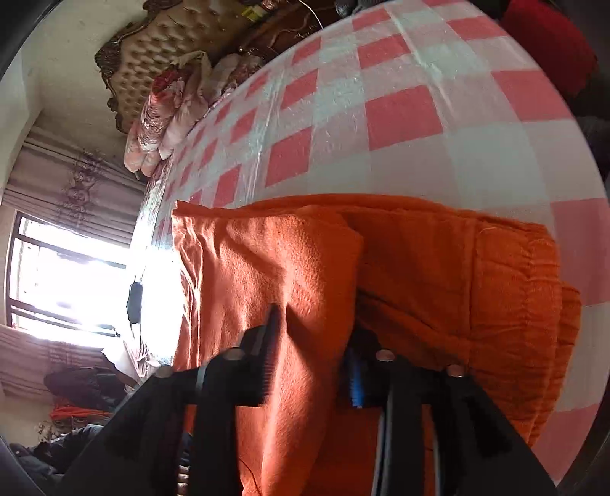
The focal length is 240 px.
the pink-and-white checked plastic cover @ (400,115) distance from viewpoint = 5.7 in
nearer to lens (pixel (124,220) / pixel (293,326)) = pixel (293,326)
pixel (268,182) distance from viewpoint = 8.9 in
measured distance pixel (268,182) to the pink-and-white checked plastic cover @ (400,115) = 5.5 in
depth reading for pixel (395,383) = 2.4 in
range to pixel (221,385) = 2.3 in
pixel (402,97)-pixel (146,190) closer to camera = pixel (402,97)
